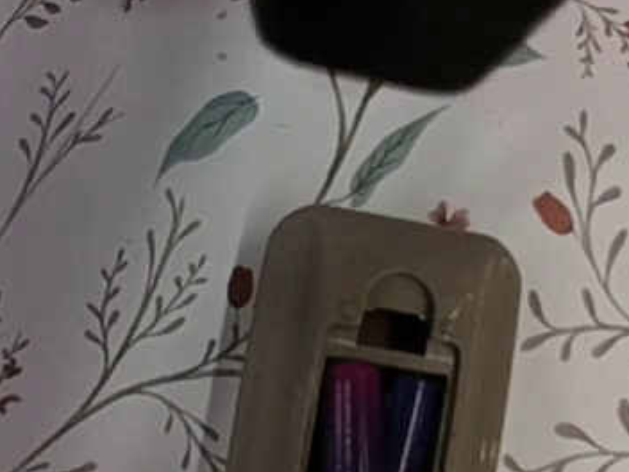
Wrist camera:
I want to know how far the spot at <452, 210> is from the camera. Around 0.13 m.
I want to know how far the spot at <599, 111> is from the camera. Around 0.13 m.
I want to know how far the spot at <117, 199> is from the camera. Around 0.13 m.
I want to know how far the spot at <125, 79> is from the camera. Around 0.13 m.
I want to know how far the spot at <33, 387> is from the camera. Around 0.12 m.
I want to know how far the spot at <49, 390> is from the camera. Around 0.12 m.
